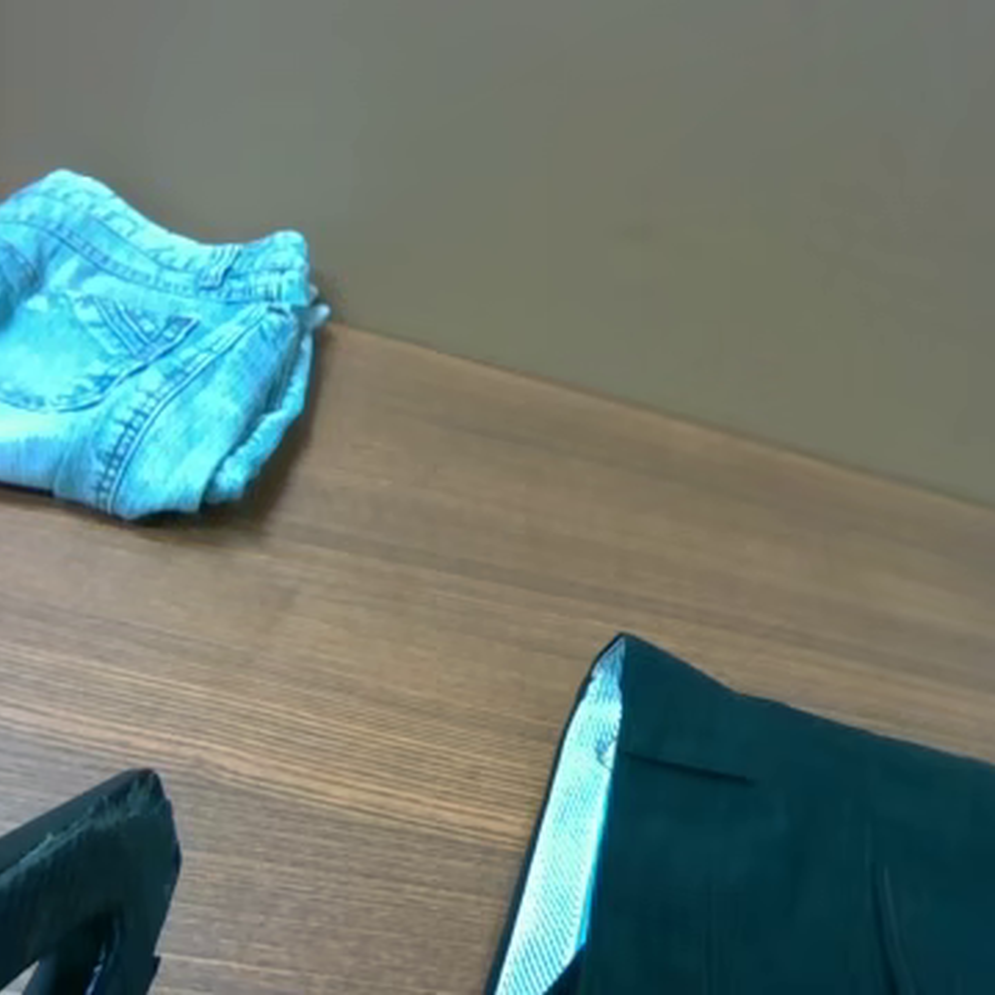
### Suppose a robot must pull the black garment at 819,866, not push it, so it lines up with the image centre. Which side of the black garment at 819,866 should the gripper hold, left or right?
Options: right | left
left

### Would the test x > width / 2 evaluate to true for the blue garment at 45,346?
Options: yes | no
no

